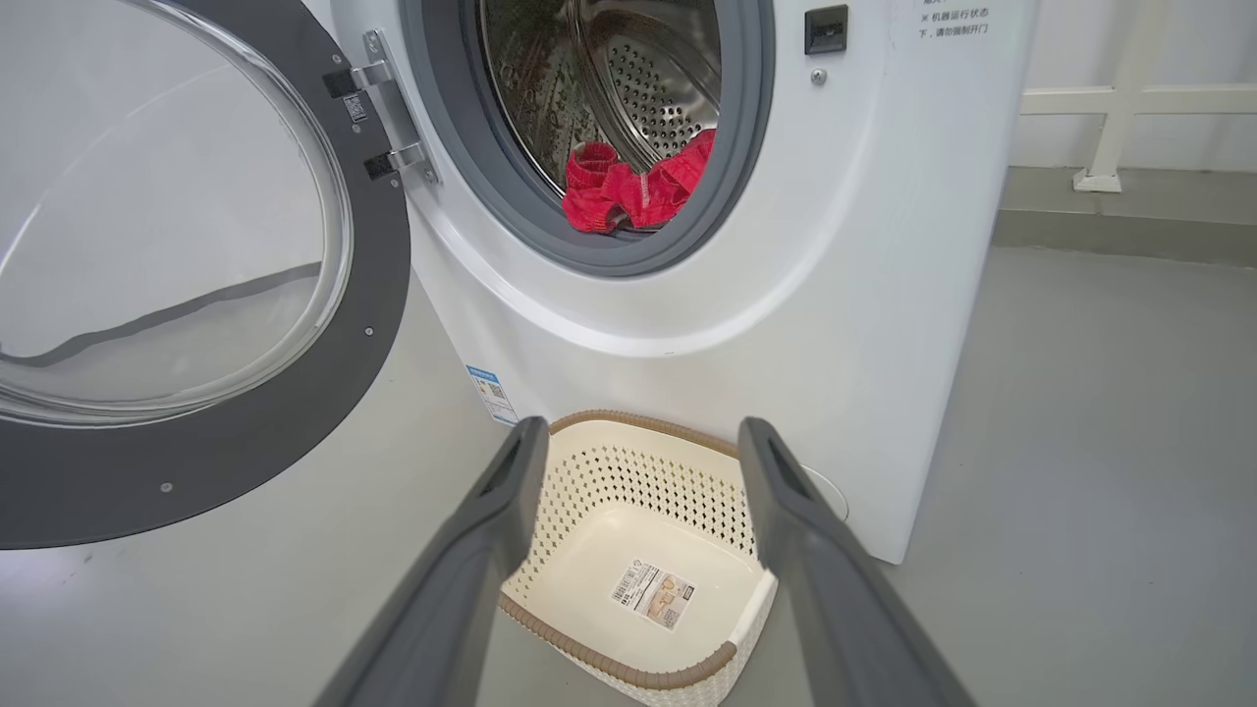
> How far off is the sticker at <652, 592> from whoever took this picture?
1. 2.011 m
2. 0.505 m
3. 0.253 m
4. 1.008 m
2.
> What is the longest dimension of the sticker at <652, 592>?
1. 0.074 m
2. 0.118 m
1.
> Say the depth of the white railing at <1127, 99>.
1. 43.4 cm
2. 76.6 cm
2.
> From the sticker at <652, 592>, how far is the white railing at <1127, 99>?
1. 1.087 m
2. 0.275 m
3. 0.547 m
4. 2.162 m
1.
